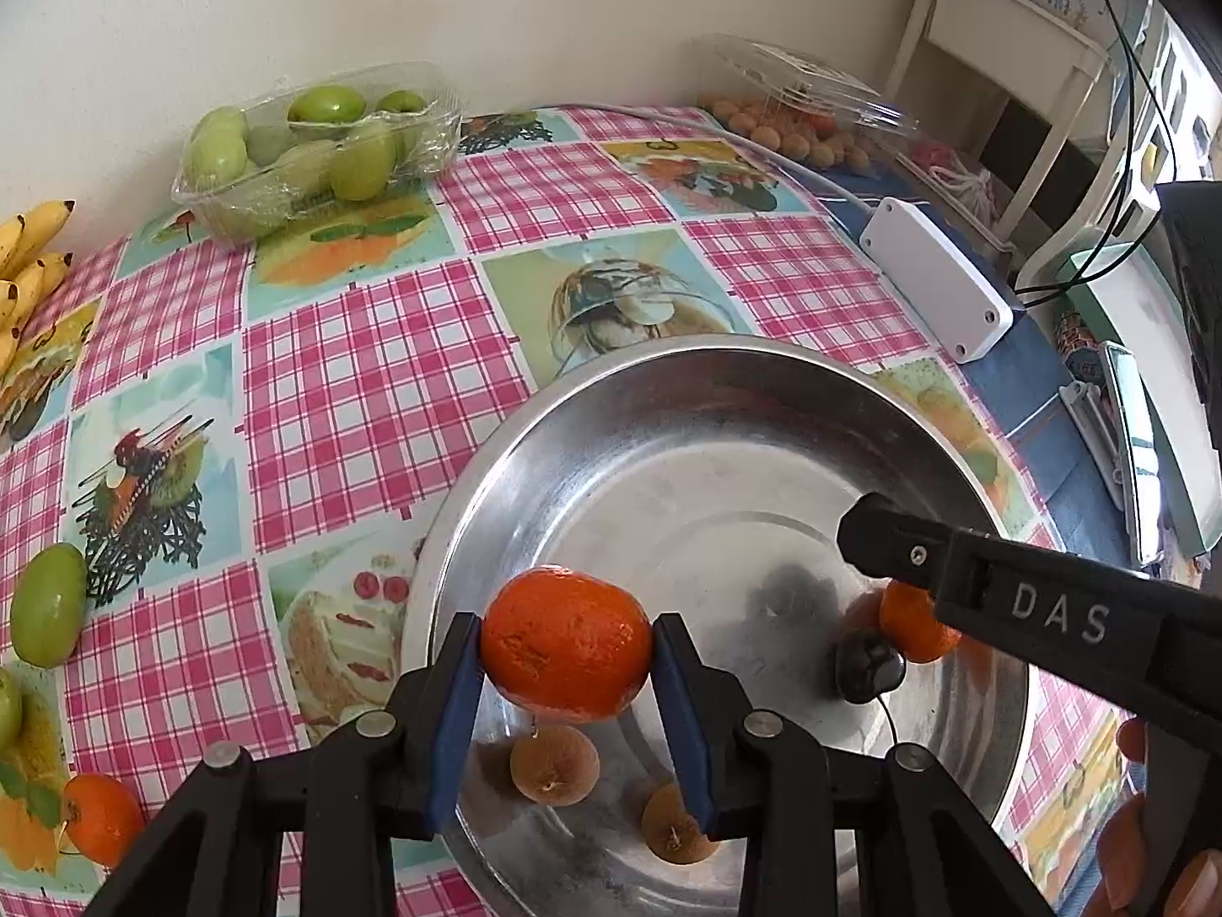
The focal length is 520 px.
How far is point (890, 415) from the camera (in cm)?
18.4
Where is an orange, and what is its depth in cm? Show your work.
Position in the image: (567, 644)
Edges: (482, 622), (648, 669)
Apparent size = √((648 − 482)² + (669 − 622)²) = 173 px
True size ≈ 3.7 cm
Distance from the camera = focal length × true size / apparent size = 520 × 3.7 / 173 = 11.1 cm
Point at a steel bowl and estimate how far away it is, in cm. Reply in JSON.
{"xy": [693, 473], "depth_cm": 19.6}
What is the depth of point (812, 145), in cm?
33.3
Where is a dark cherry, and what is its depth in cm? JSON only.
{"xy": [867, 667], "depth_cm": 14.9}
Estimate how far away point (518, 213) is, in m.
0.263
